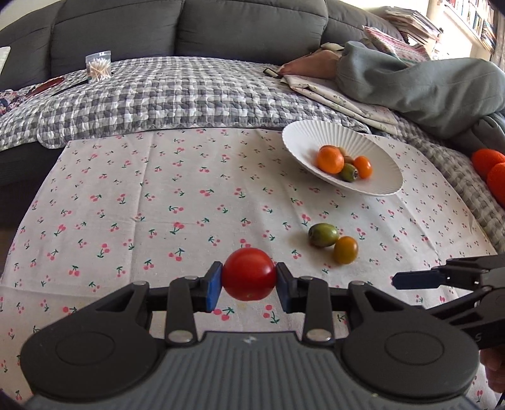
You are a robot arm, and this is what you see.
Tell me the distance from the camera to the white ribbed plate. 39.5 centimetres.
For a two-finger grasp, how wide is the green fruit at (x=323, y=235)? 3.5 centimetres.
